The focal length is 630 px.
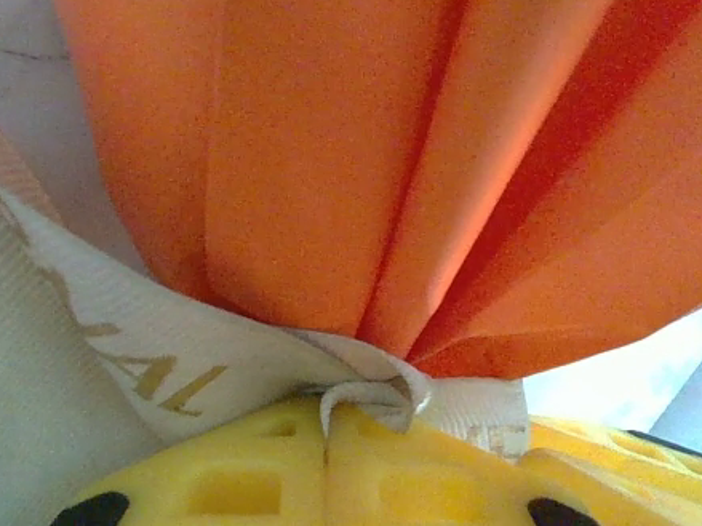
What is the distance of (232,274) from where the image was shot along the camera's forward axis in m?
0.073

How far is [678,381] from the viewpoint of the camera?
518 mm

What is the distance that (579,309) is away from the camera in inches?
3.19

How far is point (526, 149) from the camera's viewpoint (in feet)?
0.220

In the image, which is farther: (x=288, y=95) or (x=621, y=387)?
(x=621, y=387)

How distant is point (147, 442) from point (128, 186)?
0.033m

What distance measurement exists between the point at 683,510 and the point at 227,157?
75mm

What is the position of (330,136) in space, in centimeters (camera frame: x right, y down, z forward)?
(-0.2, -1.3, 6.3)

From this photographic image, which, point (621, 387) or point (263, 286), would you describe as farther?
point (621, 387)

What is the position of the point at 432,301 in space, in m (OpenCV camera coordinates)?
(0.010, 0.005, 0.076)

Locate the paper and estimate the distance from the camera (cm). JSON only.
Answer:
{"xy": [339, 95], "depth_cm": 6.0}

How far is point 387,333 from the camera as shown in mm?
79

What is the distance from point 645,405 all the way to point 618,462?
0.428 m

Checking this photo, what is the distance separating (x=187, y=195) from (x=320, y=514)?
0.037 m

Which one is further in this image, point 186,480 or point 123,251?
point 123,251

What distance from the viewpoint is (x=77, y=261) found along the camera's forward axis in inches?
2.50

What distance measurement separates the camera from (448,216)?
0.218 ft

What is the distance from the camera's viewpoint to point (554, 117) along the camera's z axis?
2.58 inches
